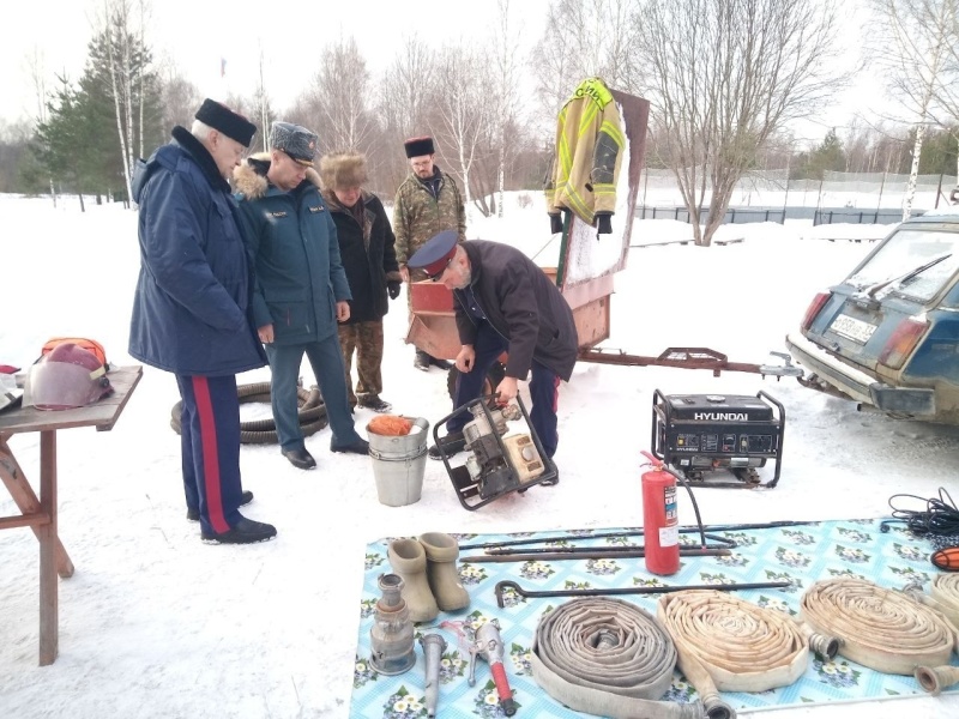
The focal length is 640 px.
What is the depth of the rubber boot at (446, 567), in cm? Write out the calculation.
Edge pixels: (435, 531), (454, 612)
Physical size ≈ 34.2 cm
Size in pixels = √((454 − 435)² + (612 − 531)²) = 83 px
Depth = focal length × physical size / size in pixels = 640 × 34.2 / 83 = 263.7 cm
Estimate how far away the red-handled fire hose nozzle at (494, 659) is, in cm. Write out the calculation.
Edge pixels: (482, 624), (509, 717)
Physical size ≈ 34.5 cm
Size in pixels = √((509 − 482)² + (717 − 624)²) = 97 px
Depth = focal length × physical size / size in pixels = 640 × 34.5 / 97 = 227.6 cm
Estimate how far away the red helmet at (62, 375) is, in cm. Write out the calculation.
Edge pixels: (23, 388), (111, 388)
Physical size ≈ 32.6 cm
Size in pixels = 111 − 23 = 88 px
Depth = focal length × physical size / size in pixels = 640 × 32.6 / 88 = 237.1 cm
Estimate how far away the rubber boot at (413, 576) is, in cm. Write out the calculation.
Edge pixels: (402, 538), (423, 623)
Physical size ≈ 35.3 cm
Size in pixels = √((423 − 402)² + (623 − 538)²) = 88 px
Depth = focal length × physical size / size in pixels = 640 × 35.3 / 88 = 256.7 cm
